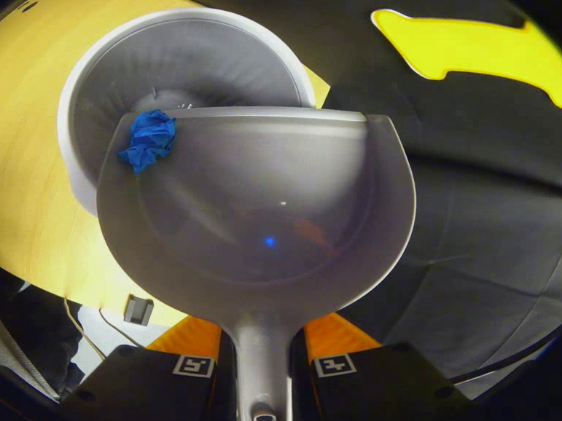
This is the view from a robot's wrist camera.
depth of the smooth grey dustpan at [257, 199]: 0.157 m
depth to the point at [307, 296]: 0.126 m
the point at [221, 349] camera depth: 0.081 m
